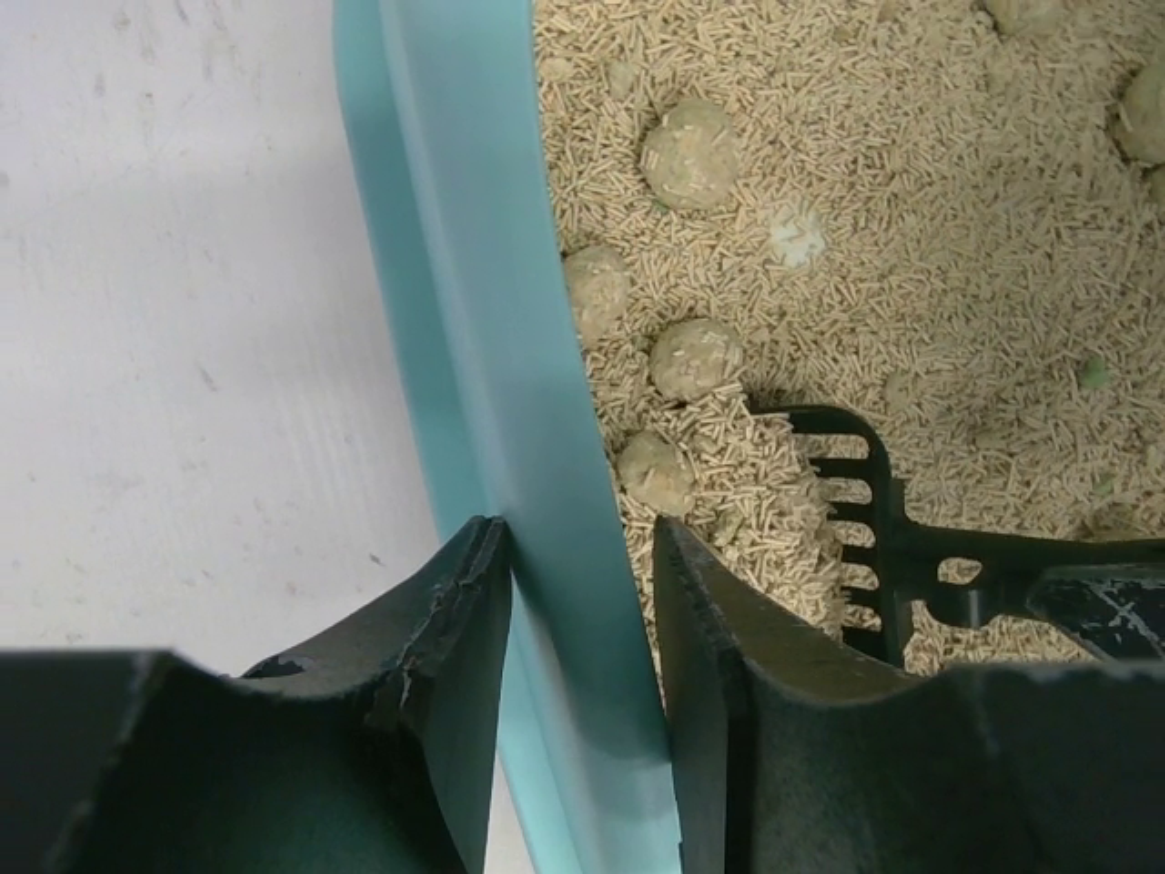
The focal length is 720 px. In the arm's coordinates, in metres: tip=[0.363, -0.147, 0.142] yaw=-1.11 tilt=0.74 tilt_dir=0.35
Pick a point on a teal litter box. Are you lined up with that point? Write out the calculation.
Teal litter box: pixel (439, 95)
Spot straight below the gripper: (583, 530)
Error right in the image ≈ -0.023 m
Error up in the image ≈ 0.072 m
Image right, in the arm's axes = (cos(yaw), sin(yaw)) = (cos(-1.11), sin(-1.11)) = (0.445, -0.896)
Image up, in the arm's axes = (-sin(yaw), cos(yaw)) = (0.896, 0.445)
Move = error right × image right + error up × image up = -0.023 × (0.445, -0.896) + 0.072 × (0.896, 0.445) = (0.054, 0.053) m
Target = tip + move = (0.363, -0.147) + (0.054, 0.053) = (0.417, -0.094) m
Distance to move = √(0.054² + 0.053²) = 0.076 m
Lined up (within 0.02 m)? 0.076 ≥ 0.02, so no
